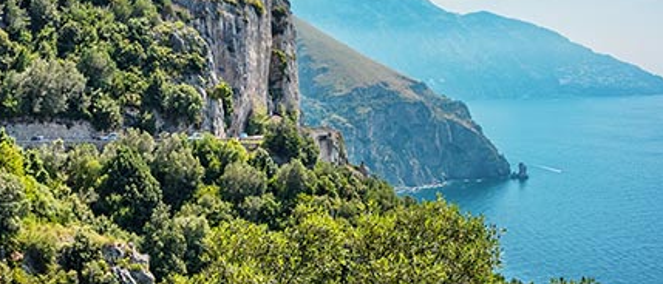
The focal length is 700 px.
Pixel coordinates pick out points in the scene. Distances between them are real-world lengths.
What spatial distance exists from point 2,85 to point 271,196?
28688mm

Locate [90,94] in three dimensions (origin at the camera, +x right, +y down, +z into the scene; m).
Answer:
(-25.98, -5.09, 77.14)

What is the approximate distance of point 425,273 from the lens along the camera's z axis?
96.8 feet

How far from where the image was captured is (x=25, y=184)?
5128 centimetres

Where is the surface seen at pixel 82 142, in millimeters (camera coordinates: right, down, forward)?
(-25467, 87, 73254)

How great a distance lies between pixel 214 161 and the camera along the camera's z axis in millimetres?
75345

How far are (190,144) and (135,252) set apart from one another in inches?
992

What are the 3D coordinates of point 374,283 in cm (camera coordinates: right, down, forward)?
(195, 632, 3110)

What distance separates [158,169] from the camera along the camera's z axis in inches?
2777

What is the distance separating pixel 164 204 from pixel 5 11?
31415 millimetres

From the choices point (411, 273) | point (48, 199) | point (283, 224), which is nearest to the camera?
point (411, 273)

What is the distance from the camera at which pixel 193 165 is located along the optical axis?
7173cm

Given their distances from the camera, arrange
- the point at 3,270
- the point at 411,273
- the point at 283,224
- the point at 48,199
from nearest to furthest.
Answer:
the point at 411,273
the point at 3,270
the point at 48,199
the point at 283,224

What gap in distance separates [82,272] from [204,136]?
33063mm

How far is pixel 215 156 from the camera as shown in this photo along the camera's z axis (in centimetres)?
7654

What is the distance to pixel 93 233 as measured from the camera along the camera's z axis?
5176 cm

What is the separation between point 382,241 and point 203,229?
30.5m

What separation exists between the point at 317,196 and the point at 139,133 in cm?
2067

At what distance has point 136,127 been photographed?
80015mm

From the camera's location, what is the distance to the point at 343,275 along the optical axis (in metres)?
40.4

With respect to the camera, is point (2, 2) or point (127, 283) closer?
point (127, 283)

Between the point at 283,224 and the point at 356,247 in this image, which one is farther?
the point at 283,224

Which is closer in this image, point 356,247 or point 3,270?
point 356,247
